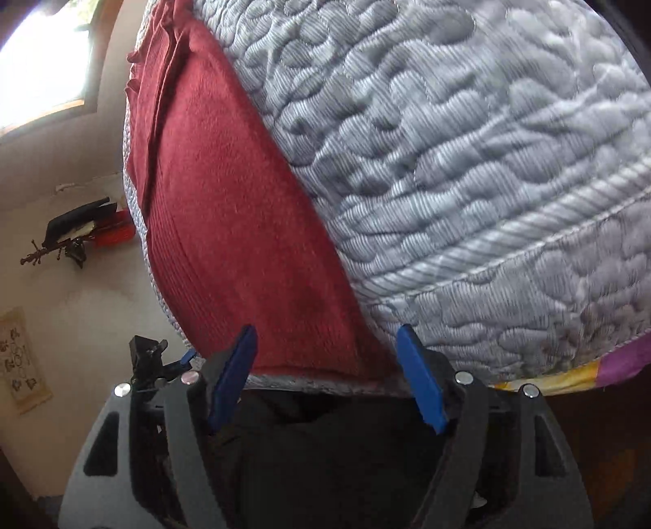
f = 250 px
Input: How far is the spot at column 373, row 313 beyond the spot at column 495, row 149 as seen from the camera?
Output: 3.1 in farther.
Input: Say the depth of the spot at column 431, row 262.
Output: 4.1 in from the camera.
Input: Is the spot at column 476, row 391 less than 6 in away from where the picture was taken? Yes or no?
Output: Yes.
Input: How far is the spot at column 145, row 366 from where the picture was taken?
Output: The depth is 15.7 in.
